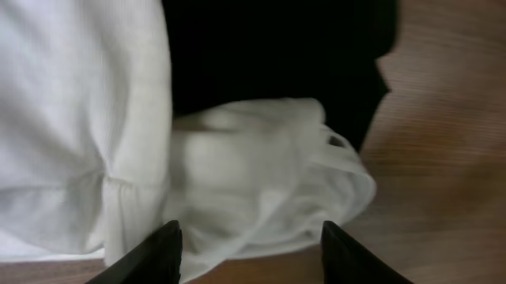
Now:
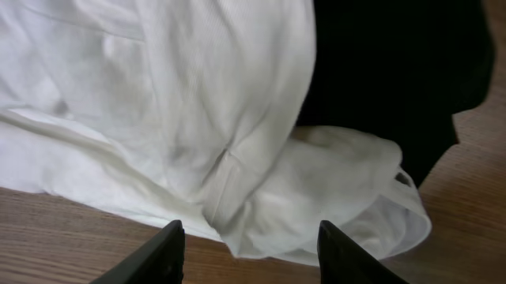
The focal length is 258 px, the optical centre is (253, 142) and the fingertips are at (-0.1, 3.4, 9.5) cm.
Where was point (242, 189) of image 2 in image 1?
[144, 211]
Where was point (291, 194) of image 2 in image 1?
[212, 196]
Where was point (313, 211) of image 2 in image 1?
[246, 205]
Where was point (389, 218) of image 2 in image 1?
[334, 184]
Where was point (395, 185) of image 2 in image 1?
[329, 150]
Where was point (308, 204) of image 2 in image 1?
[237, 200]
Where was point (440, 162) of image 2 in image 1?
[378, 114]
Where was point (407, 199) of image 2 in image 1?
[346, 162]
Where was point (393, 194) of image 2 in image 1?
[329, 160]
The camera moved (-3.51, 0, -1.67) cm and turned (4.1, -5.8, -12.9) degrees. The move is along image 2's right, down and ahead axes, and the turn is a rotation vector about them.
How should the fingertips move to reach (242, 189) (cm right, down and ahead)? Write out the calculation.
Same point in image 1: (144, 211)
Lens distortion: small
Corrected for the turn = (144, 211) rotated by (-4.1, 5.8, 12.9) degrees = (158, 205)
Shift in x = 158 − 242 = -84 px
Pixels from centre = 158 − 253 = -95 px
Depth = (focal length × move right − pixels from centre × move ahead) / shift = (258 × (-3.51) − (-95) × (-1.67)) / (-84) = (-905.58 − 158.65) / (-84) = -1064.23 / (-84) = 12.7 cm
Right of the camera = (x − centre x) × depth / focal length = (242 − 253) × 12.7 / 258 = -0.5 cm
Down from the camera = (y − centre y) × depth / focal length = (189 − 142) × 12.7 / 258 = 2.3 cm
From the fingertips = (right, down, depth) − fingertips = (-0.5, 2.3, 12.7) − (-0.1, 3.4, 9.5) = (-0.4, -1.1, 3.2) cm
Between the fingers? no
